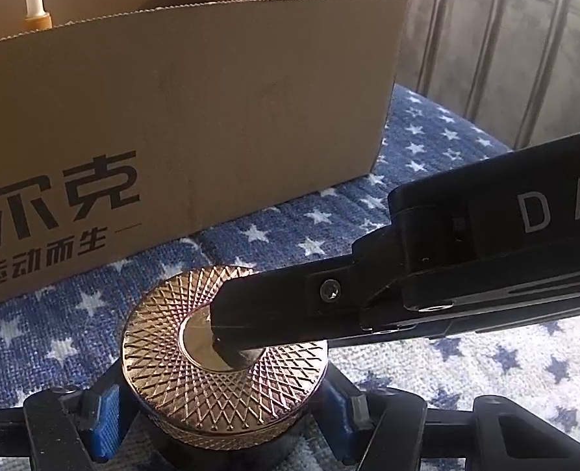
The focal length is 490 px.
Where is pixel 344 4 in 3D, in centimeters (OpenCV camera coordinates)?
(2.7, -10.3, 20.1)

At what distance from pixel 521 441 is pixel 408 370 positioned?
0.10 meters

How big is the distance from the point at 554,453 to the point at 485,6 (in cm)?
106.0

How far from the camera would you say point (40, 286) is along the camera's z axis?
0.614 feet

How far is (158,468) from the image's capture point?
0.435 feet

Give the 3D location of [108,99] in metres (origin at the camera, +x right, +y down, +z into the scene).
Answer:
(-0.063, -0.049, 0.161)

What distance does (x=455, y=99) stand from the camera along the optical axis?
3.499ft

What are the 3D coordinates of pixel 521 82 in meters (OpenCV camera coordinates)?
(0.497, -0.323, 0.914)

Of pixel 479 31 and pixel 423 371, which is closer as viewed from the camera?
pixel 423 371

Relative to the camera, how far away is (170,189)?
20.3 cm

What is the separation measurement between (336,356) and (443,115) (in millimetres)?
264

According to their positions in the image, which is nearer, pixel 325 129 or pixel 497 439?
pixel 497 439

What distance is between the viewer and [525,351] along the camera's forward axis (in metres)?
0.19

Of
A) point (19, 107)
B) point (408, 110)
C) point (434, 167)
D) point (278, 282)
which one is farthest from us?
point (408, 110)

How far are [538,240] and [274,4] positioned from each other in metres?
0.16

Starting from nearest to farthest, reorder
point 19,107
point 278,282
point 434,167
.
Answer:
1. point 278,282
2. point 19,107
3. point 434,167

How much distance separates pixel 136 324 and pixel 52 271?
89 mm

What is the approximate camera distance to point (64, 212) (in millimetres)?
176

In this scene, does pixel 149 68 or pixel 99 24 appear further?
pixel 149 68

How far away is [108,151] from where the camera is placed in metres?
0.17

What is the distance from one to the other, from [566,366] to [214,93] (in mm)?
189

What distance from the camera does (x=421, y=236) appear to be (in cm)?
7.0

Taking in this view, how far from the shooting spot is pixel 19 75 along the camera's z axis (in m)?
0.13
